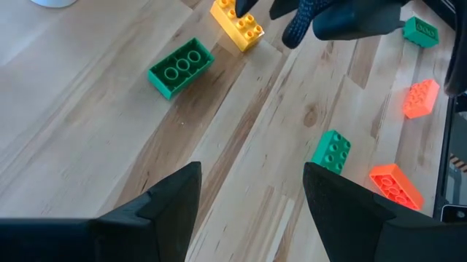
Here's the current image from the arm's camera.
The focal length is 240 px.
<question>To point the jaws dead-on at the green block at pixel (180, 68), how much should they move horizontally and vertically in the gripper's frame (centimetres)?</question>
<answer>Left 6.7 centimetres / up 3.6 centimetres.</answer>
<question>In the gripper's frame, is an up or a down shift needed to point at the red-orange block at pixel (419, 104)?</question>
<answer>Down.</answer>
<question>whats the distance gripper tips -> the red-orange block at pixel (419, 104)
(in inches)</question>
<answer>About 15.1 inches.</answer>
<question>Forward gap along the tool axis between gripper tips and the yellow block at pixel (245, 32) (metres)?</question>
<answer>About 0.208 metres.</answer>
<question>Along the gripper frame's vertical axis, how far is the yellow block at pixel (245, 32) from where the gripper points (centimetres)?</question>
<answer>Up 7.3 centimetres.</answer>
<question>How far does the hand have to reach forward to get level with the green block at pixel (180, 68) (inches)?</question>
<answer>About 6.2 inches.</answer>
